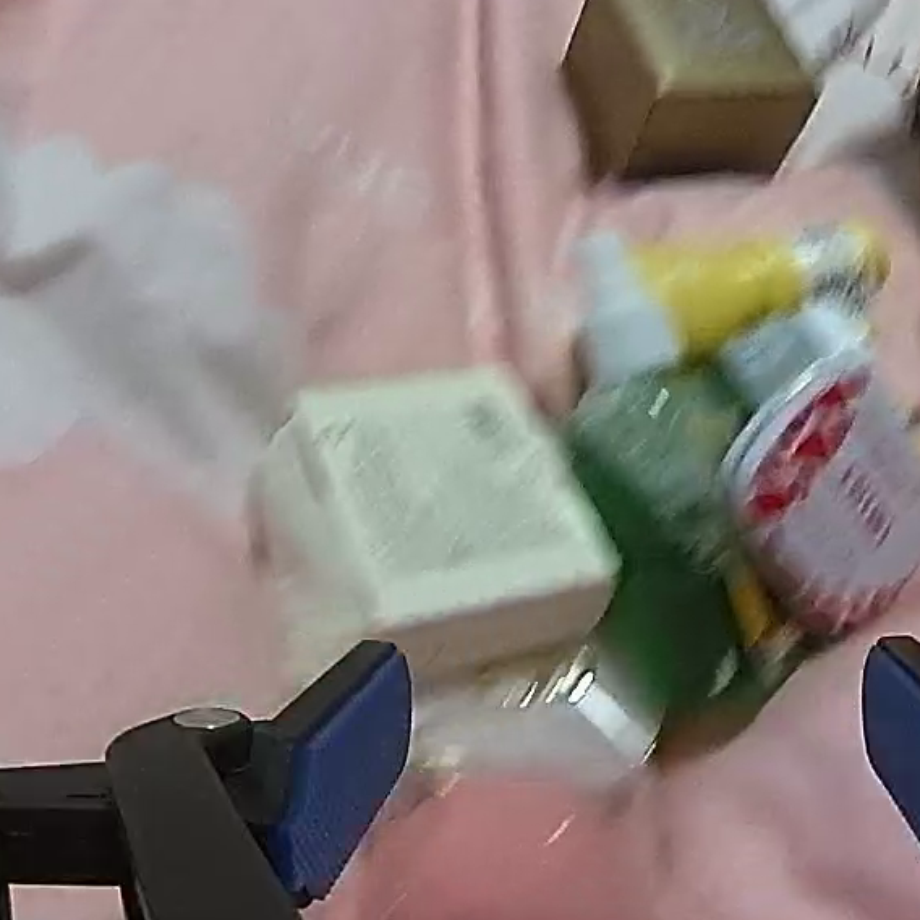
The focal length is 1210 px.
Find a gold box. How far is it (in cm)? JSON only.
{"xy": [687, 73], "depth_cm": 35.3}
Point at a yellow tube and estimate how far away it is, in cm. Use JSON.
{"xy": [762, 276], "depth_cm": 32.5}
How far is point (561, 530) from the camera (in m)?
0.276
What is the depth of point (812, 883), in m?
0.253
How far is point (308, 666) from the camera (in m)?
0.240
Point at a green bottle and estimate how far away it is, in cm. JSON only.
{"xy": [656, 512], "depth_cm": 27.3}
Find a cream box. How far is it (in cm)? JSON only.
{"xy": [436, 512], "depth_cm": 26.9}
